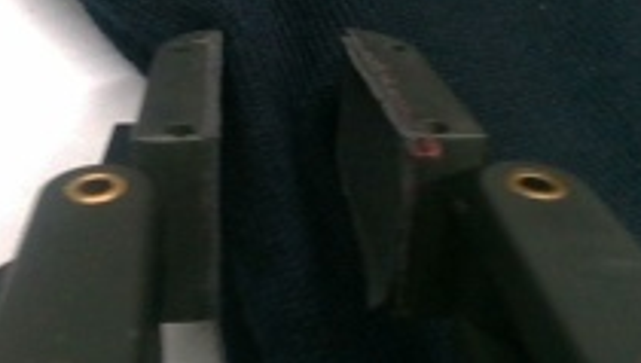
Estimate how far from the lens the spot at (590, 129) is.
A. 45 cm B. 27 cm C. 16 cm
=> C.
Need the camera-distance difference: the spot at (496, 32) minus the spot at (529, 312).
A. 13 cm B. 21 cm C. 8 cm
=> C.
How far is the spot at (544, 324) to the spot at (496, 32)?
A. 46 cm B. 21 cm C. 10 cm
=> C.
